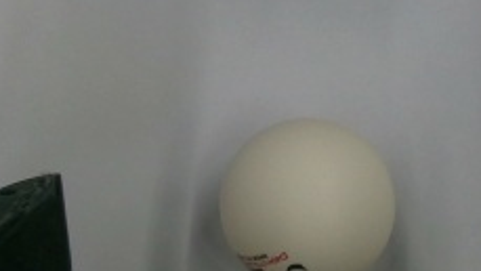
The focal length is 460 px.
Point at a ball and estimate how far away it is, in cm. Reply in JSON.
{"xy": [309, 202], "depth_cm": 9.1}
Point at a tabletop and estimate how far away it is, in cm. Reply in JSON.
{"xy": [112, 36], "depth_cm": 14.8}
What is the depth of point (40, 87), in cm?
14.5
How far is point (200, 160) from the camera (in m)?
0.14
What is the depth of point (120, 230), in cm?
13.1
